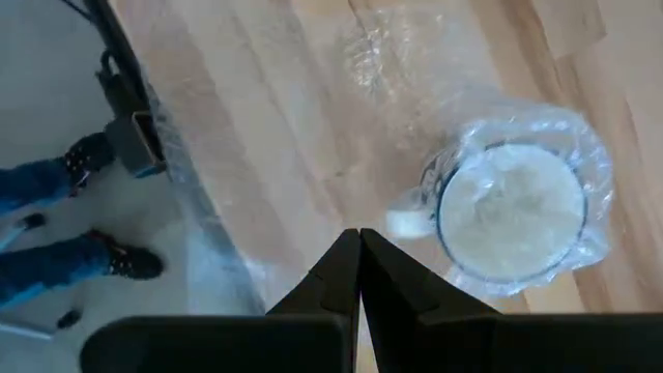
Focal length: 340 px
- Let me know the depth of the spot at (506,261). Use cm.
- Roughly 19.6 centimeters.
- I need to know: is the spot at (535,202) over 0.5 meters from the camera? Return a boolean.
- false
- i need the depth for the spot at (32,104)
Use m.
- 1.093 meters from the camera.
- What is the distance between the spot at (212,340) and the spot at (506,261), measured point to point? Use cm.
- Just about 20.1 centimeters.
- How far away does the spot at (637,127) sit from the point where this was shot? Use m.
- Depth: 0.281 meters.
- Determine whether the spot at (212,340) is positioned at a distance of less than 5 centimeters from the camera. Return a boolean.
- true
